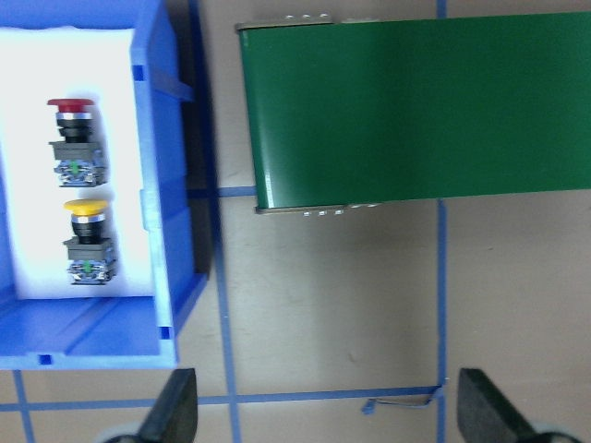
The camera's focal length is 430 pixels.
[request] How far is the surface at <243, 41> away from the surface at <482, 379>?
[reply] Roughly 31.4cm in a straight line.
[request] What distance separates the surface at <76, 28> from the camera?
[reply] The camera is 38.6cm from the surface at <76, 28>.
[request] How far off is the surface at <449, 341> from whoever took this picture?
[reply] Around 48.1cm.
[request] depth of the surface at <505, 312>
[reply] 47.6cm from the camera.
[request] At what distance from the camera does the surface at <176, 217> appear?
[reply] Its depth is about 39.0cm.
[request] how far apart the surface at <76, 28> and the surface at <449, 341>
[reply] Estimated: 49.2cm.
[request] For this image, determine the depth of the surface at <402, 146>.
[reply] Maybe 37.2cm.
